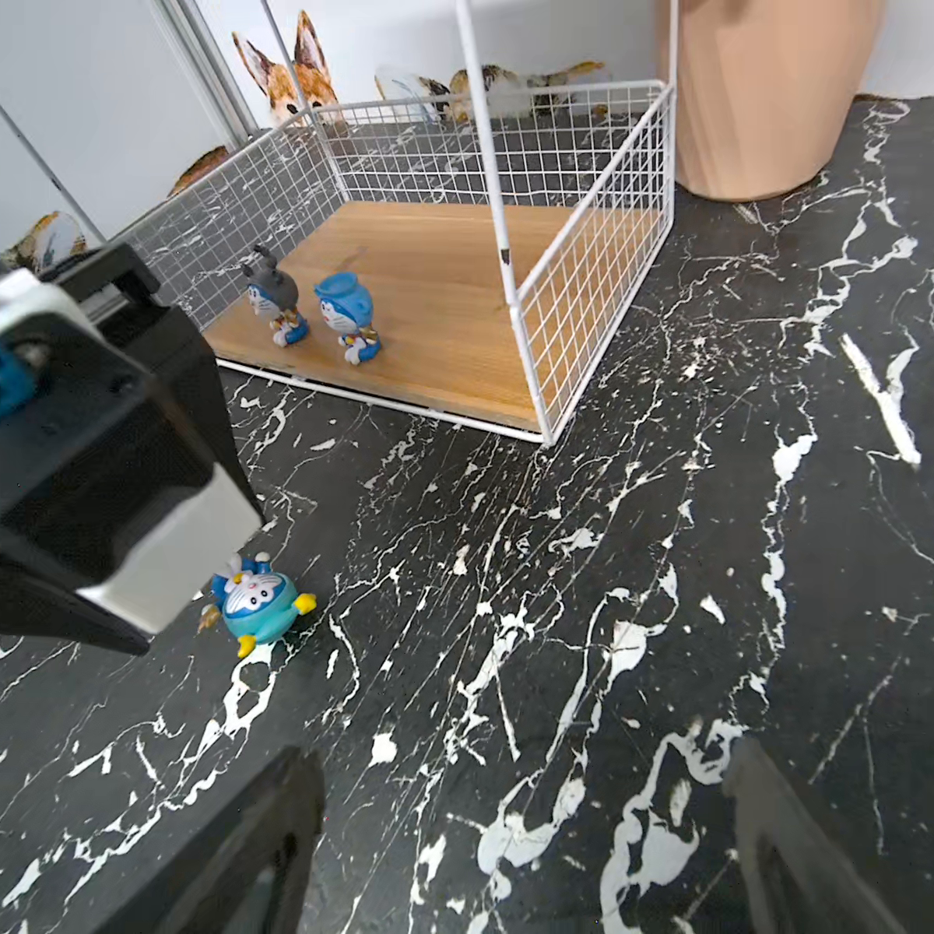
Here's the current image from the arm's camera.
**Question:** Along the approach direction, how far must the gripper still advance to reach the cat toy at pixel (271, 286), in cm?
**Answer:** 27.3 cm

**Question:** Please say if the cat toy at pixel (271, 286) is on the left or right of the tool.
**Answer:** Left

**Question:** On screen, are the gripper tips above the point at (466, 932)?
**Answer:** Yes

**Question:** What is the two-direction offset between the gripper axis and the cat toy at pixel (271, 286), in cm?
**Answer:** Left by 16.1 cm and up by 4.0 cm

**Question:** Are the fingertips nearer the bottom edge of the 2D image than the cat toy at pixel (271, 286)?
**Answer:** Yes

